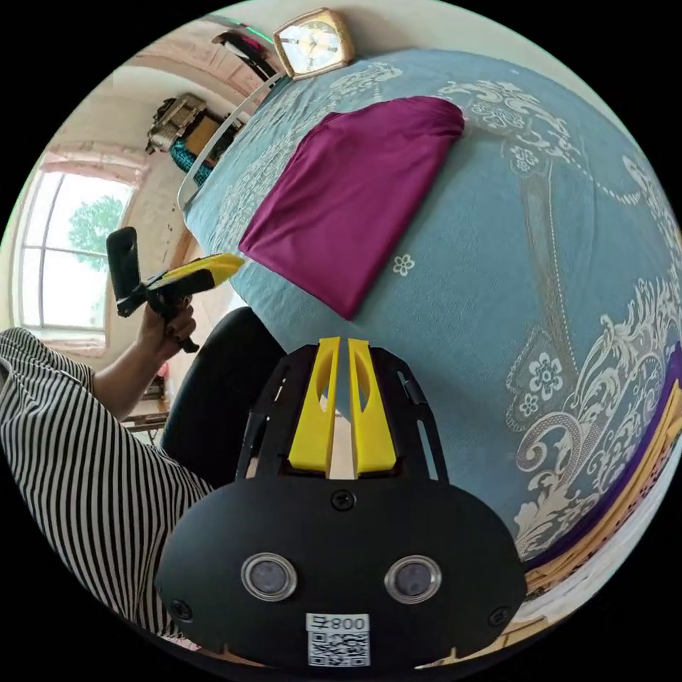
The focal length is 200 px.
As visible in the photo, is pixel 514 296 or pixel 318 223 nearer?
pixel 514 296

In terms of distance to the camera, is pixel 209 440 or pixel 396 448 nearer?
pixel 396 448

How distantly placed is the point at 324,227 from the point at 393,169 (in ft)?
0.438

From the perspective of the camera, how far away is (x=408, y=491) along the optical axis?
1.75 inches

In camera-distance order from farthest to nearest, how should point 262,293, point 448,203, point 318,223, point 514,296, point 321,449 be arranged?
point 262,293 > point 318,223 > point 448,203 > point 514,296 > point 321,449

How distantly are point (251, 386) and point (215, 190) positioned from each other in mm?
762

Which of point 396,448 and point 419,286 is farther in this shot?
point 419,286

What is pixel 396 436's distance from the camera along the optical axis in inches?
2.62

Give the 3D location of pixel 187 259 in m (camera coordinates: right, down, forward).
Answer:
(-2.336, -1.253, 2.367)

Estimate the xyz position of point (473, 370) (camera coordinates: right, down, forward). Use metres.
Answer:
(0.129, 0.028, 0.167)

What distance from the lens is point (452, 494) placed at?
4.2cm

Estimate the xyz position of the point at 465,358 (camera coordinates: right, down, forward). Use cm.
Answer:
(12.2, 1.6, 17.2)

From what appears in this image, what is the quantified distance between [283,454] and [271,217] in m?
0.364

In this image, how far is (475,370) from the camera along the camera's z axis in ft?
0.545

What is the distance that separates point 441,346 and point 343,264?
0.150 m

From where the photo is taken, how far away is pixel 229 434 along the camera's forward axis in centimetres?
31.9

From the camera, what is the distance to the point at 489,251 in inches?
6.41

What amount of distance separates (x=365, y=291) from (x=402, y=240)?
76 millimetres

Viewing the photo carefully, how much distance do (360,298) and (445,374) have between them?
0.125 m

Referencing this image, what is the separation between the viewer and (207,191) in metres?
0.606

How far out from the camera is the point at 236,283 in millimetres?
367

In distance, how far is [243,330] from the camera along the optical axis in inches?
13.29

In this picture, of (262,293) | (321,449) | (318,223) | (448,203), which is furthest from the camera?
(262,293)
